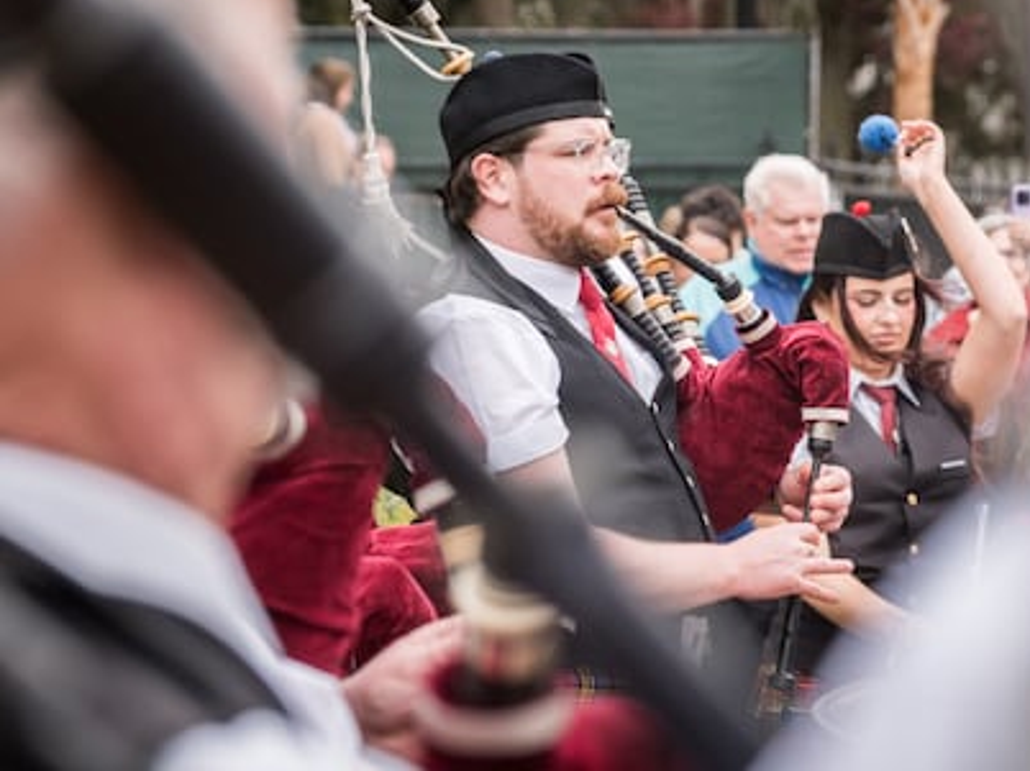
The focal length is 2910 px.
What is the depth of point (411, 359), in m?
1.928
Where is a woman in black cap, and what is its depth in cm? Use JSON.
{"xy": [903, 382], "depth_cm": 465.8}
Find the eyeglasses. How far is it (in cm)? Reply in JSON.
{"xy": [593, 152], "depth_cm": 389.8}
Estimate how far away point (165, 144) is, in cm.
188.8
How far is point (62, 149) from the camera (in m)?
1.951
